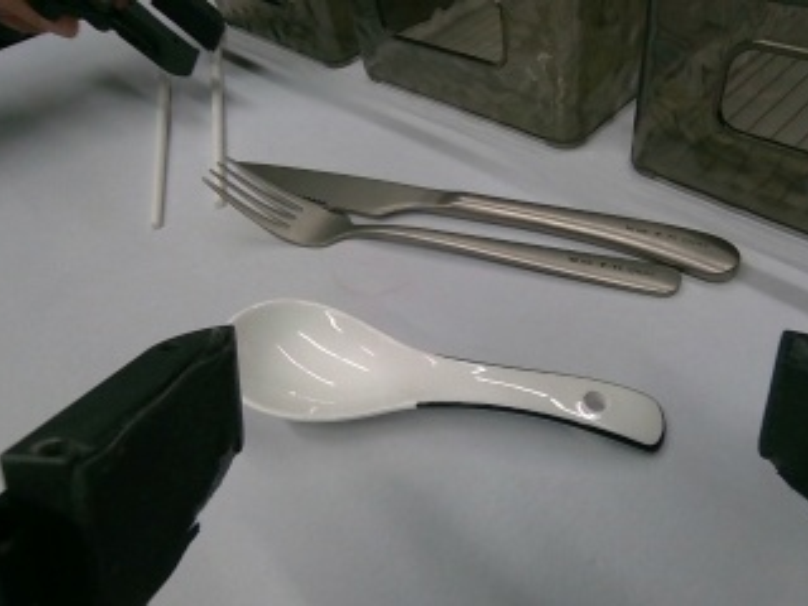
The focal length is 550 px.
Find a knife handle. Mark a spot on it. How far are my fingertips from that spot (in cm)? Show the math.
Where the fingertips would meet: pixel (486, 335), depth ~ 11.2 cm
Knife handle: pixel (680, 246), depth ~ 19.1 cm
Forward = object depth - fingertip depth = 19.1 - 11.2 = 7.9 cm
Right of the fingertips ~ 7.4 cm
Down from the fingertips ~ -2.6 cm
Straight-line distance = sqrt(forward**2 + right**2 + down**2) = sqrt(7.9**2 + 7.4**2 + (-2.6)**2) = 11.1 cm
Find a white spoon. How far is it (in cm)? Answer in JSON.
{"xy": [326, 372], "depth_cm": 17.6}
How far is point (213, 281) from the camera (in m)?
0.225
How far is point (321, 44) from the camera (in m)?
0.327
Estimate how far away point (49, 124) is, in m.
0.354
